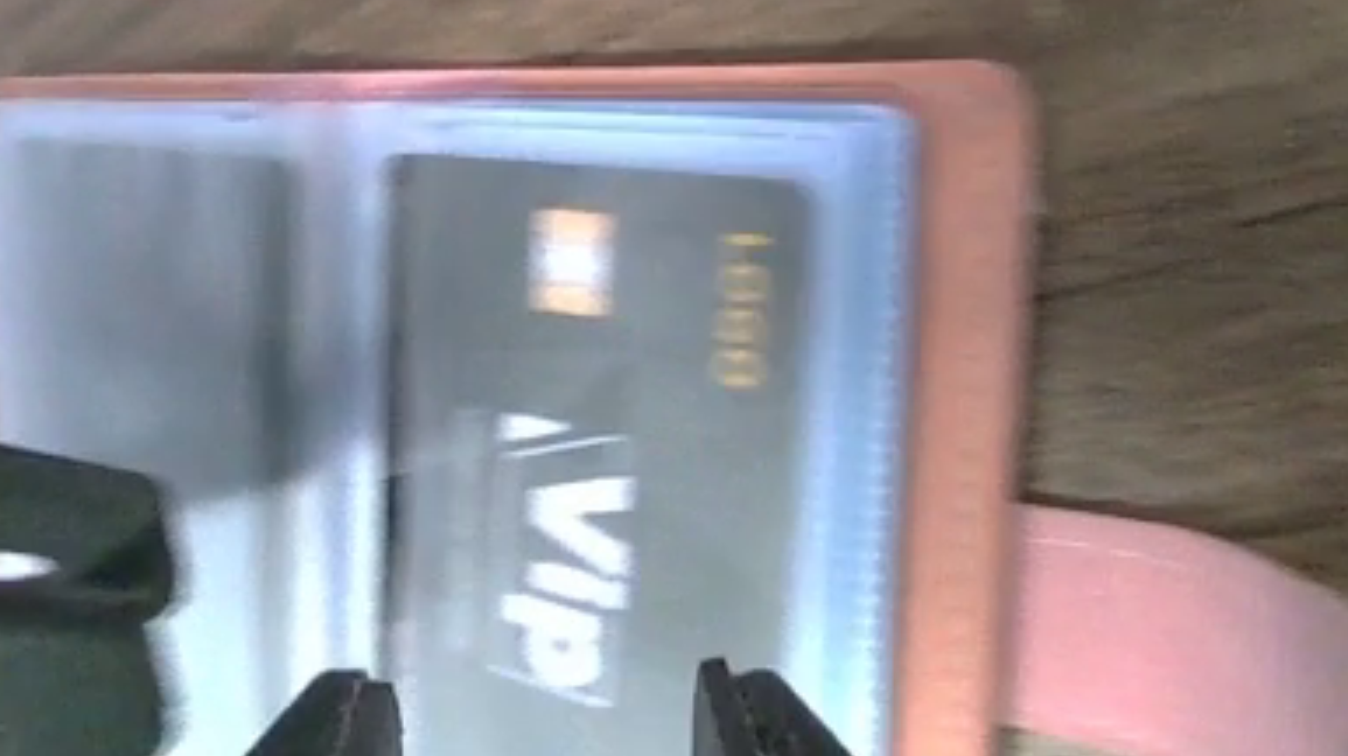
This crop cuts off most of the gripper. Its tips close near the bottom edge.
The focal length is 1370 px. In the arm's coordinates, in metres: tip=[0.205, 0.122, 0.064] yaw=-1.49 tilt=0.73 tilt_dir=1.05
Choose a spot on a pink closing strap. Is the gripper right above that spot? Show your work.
Pink closing strap: pixel (1171, 652)
Spot straight below the gripper: (822, 598)
Gap right in the image ≈ 0.029 m
Gap up in the image ≈ -0.001 m
Image right, in the arm's axes = (cos(yaw), sin(yaw)) = (cos(-1.49), sin(-1.49)) = (0.081, -0.997)
Image up, in the arm's axes = (-sin(yaw), cos(yaw)) = (0.997, 0.081)
Move = gap right × image right + gap up × image up = 0.029 × (0.081, -0.997) + (-0.001) × (0.997, 0.081) = (0.001, -0.029) m
Goal = tip + move = (0.205, 0.122) + (0.001, -0.029) = (0.206, 0.093) m
Length of the move = √(0.001² + (-0.029)²) = 0.029 m
Lined up (within 0.02 m)? 0.029 ≥ 0.02, so no
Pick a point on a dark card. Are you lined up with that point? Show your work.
Dark card: pixel (593, 407)
Spot straight below the gripper: (822, 598)
Gap right in the image ≈ -0.027 m
Gap up in the image ≈ 0.015 m
Image right, in the arm's axes = (cos(yaw), sin(yaw)) = (cos(-1.49), sin(-1.49)) = (0.081, -0.997)
Image up, in the arm's axes = (-sin(yaw), cos(yaw)) = (0.997, 0.081)
Move = gap right × image right + gap up × image up = -0.027 × (0.081, -0.997) + 0.015 × (0.997, 0.081) = (0.013, 0.028) m
Goal = tip + move = (0.205, 0.122) + (0.013, 0.028) = (0.218, 0.150) m
Length of the move = √(0.013² + 0.028²) = 0.031 m
Lined up (within 0.02 m)? 0.031 ≥ 0.02, so no
